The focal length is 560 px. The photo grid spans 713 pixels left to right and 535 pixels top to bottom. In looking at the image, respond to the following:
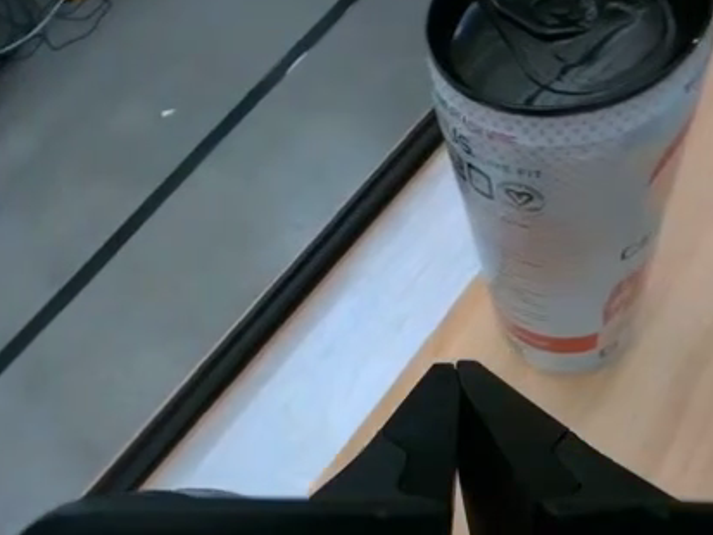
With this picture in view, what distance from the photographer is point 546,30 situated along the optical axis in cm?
10.7

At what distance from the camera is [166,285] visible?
5.435 feet

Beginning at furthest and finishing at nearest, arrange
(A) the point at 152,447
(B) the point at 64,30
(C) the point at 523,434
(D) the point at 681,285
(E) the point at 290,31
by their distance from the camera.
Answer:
(B) the point at 64,30, (E) the point at 290,31, (A) the point at 152,447, (D) the point at 681,285, (C) the point at 523,434

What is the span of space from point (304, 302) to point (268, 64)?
1718 millimetres

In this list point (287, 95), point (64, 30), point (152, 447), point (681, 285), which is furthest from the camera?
point (64, 30)

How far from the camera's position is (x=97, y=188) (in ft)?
6.403

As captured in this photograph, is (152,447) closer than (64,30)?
Yes

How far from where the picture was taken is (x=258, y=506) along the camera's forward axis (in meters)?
0.035

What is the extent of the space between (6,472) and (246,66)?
57.19 inches

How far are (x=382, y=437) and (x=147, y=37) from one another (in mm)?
2544

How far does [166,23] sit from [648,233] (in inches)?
98.54

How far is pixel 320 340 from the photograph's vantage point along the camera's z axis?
437 mm

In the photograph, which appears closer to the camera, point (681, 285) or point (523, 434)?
point (523, 434)

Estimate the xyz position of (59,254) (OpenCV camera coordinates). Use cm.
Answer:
(-94.7, -4.0, 185.5)

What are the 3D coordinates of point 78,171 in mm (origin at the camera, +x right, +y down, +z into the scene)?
(-962, -331, 2020)

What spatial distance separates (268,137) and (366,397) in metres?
1.529

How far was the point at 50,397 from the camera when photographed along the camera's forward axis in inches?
62.69

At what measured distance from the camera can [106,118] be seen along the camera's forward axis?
6.961 feet

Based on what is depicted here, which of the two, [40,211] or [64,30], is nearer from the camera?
[40,211]

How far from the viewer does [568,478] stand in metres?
0.059

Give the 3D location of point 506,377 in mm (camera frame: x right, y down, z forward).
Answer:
(63, 46, 229)

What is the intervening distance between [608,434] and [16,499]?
1.681 metres

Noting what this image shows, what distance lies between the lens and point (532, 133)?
0.335ft
